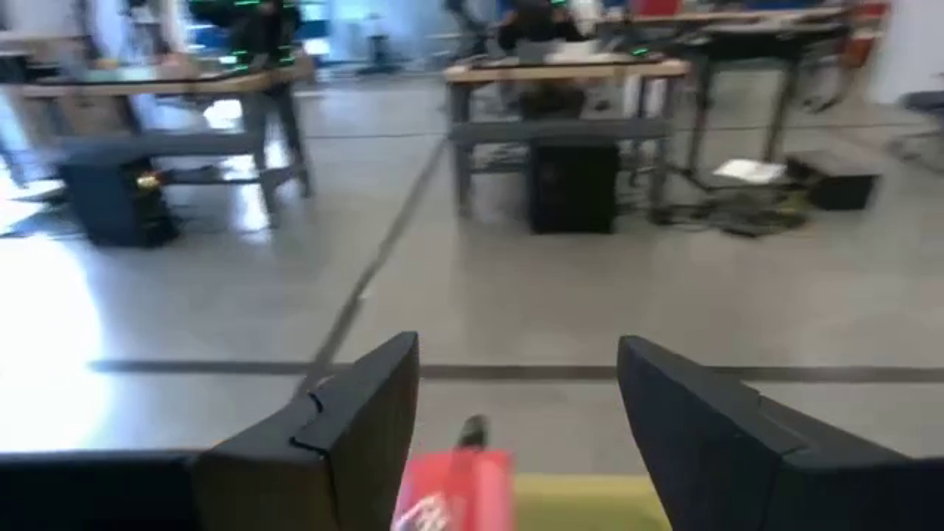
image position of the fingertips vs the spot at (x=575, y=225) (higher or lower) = lower
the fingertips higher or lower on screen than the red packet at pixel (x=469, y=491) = higher
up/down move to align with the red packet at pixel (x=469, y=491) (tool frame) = down 62 millimeters
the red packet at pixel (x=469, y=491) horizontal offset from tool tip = left 12 millimeters
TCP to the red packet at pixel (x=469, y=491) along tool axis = 21 millimeters
